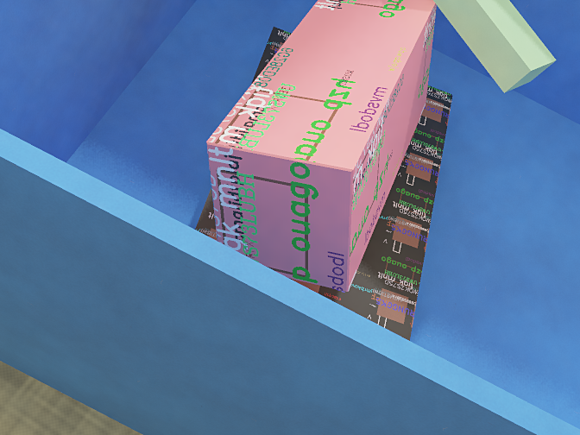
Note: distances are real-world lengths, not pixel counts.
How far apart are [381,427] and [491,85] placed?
1.374 ft

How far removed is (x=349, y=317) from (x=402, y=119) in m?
0.22

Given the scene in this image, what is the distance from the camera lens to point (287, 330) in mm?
250

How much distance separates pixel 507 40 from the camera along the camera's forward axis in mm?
448

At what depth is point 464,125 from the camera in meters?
0.60

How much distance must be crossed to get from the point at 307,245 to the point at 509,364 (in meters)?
0.20

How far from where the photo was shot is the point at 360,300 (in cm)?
46.1

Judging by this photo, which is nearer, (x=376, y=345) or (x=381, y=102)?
(x=376, y=345)

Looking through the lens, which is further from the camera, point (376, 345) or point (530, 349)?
point (530, 349)

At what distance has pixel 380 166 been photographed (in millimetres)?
397

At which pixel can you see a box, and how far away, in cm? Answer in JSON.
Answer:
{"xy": [323, 138], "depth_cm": 35.3}

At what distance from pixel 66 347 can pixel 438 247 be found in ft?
0.91

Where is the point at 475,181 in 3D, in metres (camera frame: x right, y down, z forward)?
(0.142, -0.027, 0.569)

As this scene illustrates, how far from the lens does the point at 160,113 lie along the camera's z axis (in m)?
0.53

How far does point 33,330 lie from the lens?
358 mm

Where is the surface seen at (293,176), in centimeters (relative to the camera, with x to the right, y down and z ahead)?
(0.1, -1.9, 34.6)

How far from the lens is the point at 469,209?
0.55 m

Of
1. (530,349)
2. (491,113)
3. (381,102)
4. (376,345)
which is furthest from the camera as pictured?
(491,113)
